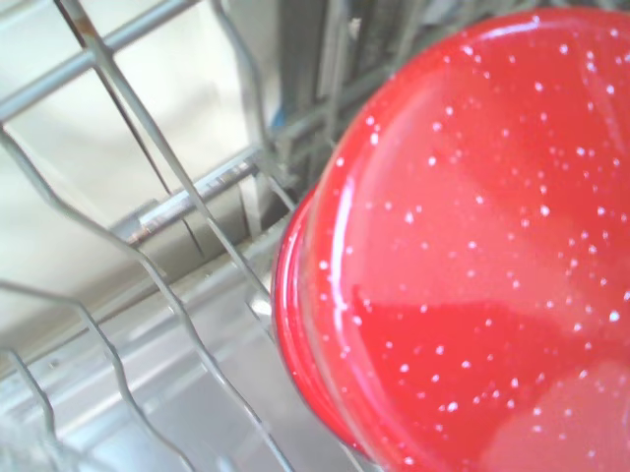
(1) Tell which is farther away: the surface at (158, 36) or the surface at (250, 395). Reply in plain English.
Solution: The surface at (250, 395) sits farther back.
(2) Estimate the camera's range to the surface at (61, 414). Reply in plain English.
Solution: The surface at (61, 414) sits about 53.8 centimeters away.
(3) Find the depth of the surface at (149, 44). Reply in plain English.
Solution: It's about 30.1 centimeters away.
